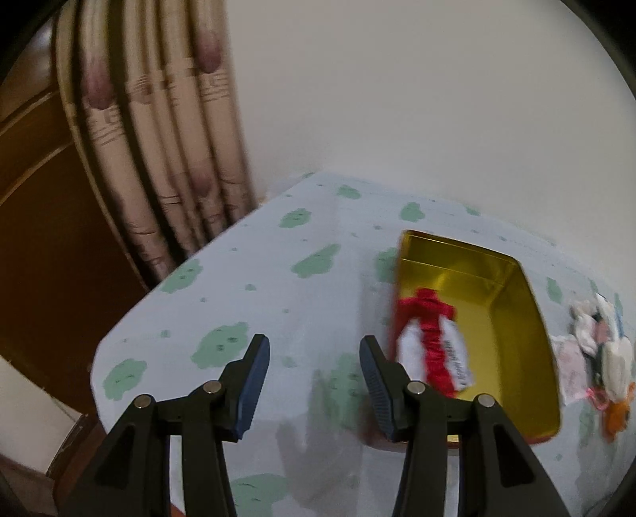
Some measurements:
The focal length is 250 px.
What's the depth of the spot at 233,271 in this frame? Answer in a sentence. In camera coordinates, the spot at 233,271 has a depth of 298mm.
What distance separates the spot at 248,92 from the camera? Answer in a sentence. The spot at 248,92 is at a depth of 484mm.
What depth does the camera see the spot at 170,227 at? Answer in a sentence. In camera coordinates, the spot at 170,227 has a depth of 556mm.
